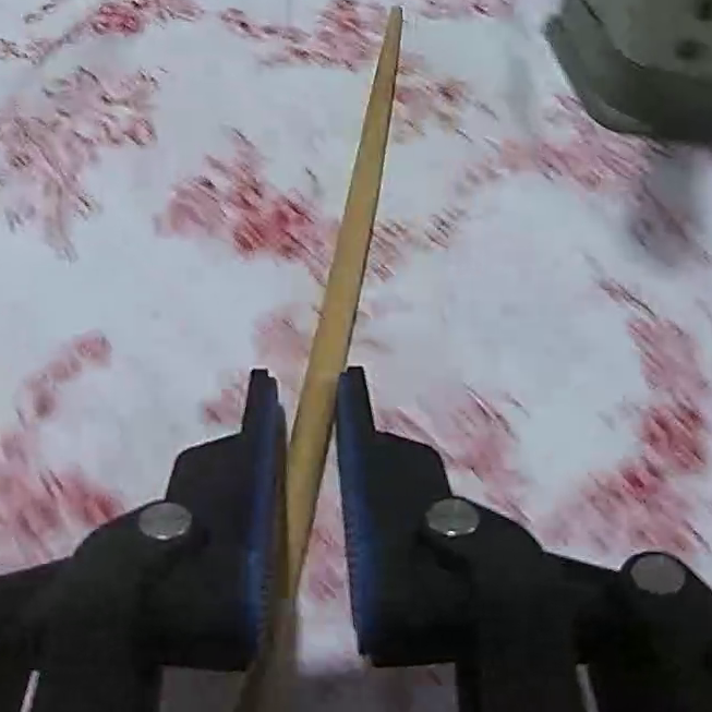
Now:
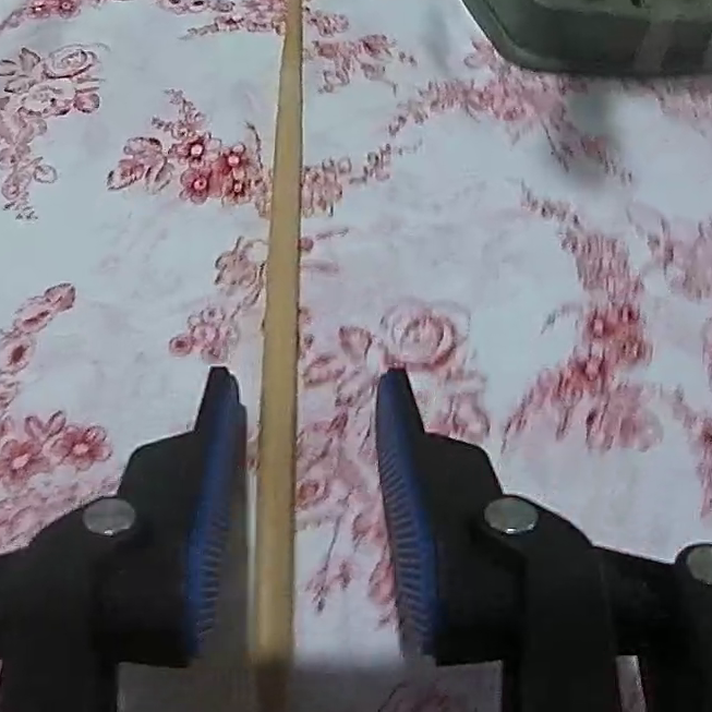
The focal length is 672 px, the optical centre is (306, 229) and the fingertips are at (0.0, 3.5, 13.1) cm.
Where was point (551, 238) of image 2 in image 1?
[619, 325]
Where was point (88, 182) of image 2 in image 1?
[135, 224]
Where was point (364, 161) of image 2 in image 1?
[428, 225]
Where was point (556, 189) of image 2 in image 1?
[630, 269]
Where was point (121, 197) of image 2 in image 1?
[167, 244]
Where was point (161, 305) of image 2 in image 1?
[196, 368]
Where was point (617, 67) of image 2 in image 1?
[706, 132]
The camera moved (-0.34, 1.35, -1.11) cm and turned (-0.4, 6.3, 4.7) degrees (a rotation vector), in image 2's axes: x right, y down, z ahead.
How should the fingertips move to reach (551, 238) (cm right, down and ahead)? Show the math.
In image 1: (619, 325)
Lens distortion: too large to triangulate
Depth ~ 15.8 cm
Right of the camera ~ 6.0 cm
Down from the camera ~ 0.2 cm
From the fingertips = (right, down, depth) - fingertips = (6.0, 0.2, 15.8) - (0.0, 3.5, 13.1) = (6.0, -3.3, 2.7) cm
Between the fingers? no
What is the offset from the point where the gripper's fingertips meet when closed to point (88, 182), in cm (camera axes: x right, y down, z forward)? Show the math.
In image 1: (135, 224)
Lens distortion: small
Corrected for the turn = (135, 224) rotated by (0.4, -6.3, -4.7) degrees = (54, 237)
Parallax in y = 237 - 182 = 55 px
Pixels from centre = 237 - 229 = 8 px
Depth = (focal length * move down - pixels from centre * move ahead) / parallax = (672 * 1.35 - 8 * (-1.11)) / 55 = (907.2 - (-8.88)) / 55 = 916.08 / 55 = 16.7 cm
Right of the camera ~ -5.6 cm
Down from the camera ~ -1.2 cm
From the fingertips = (right, down, depth) - fingertips = (-5.6, -1.2, 16.7) - (0.0, 3.5, 13.1) = (-5.6, -4.7, 3.6) cm
Between the fingers? no
